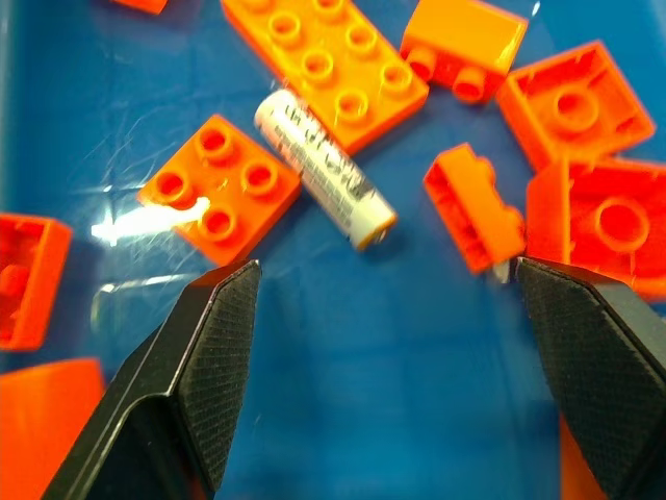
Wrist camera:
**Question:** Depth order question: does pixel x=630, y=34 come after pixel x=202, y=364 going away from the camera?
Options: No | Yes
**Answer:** Yes

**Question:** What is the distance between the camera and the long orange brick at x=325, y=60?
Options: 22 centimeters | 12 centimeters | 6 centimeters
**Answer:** 12 centimeters

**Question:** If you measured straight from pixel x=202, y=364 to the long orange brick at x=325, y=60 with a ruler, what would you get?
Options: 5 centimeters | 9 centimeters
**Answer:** 9 centimeters

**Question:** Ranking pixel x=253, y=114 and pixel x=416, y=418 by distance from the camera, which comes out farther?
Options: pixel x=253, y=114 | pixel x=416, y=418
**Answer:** pixel x=253, y=114

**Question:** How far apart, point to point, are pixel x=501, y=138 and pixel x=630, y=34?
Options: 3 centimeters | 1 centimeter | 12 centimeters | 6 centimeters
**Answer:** 6 centimeters

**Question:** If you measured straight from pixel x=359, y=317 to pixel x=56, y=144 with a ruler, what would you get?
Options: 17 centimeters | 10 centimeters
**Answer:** 10 centimeters

